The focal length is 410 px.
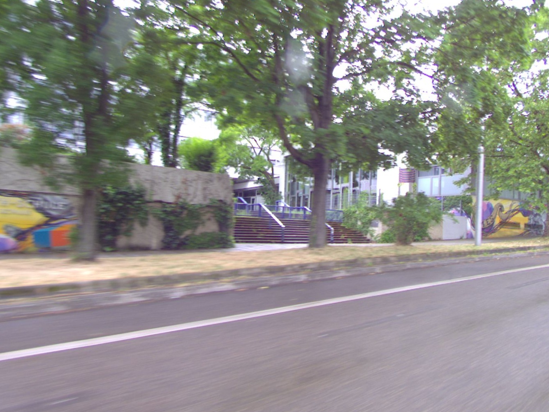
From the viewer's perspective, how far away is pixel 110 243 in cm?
1672

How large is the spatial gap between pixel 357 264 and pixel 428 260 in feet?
9.73

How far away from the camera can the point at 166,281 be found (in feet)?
26.2

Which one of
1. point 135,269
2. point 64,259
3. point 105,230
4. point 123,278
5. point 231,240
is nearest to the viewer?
point 123,278

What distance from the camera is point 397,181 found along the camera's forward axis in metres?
33.1

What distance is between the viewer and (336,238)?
83.2 feet

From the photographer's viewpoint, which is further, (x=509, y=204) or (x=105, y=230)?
(x=509, y=204)

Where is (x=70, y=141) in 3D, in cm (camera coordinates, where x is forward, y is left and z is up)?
(865, 426, 129)

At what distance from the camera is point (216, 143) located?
21.4m

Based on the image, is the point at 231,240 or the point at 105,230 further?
the point at 231,240

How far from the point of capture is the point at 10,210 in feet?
49.7

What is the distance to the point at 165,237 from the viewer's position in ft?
58.6

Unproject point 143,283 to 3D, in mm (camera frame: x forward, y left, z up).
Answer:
(7679, 2452, -1405)

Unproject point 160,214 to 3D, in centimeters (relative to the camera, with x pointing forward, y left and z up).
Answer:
(1771, 489, -37)

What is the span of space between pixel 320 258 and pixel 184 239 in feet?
29.0

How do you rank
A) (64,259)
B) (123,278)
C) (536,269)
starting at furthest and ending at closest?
1. (536,269)
2. (64,259)
3. (123,278)

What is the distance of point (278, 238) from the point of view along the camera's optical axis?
77.0ft

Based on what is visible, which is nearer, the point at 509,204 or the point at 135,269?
the point at 135,269

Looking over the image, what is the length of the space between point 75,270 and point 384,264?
7822mm

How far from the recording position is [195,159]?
2147cm

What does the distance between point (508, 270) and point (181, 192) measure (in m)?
13.1

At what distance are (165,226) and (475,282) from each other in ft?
41.2

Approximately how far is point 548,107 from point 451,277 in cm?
1330
